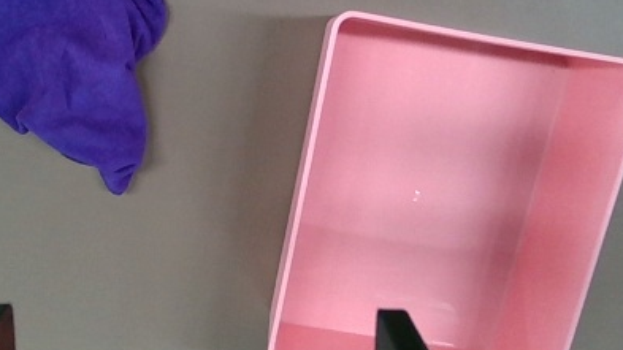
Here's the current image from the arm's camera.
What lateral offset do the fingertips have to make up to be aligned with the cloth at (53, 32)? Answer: Left by 14.8 cm.
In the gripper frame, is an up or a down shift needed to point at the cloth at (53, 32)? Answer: Up.
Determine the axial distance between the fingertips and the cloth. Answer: 37.7 cm.
